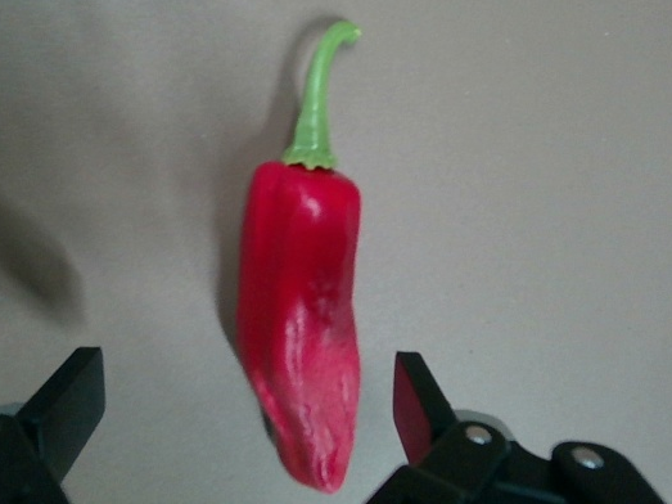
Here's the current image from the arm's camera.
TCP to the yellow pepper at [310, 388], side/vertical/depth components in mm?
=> Not found
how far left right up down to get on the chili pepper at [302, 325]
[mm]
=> 17 millimeters right / 25 millimeters up
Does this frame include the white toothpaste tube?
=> No
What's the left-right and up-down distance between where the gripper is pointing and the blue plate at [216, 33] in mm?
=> No blue plate in this image
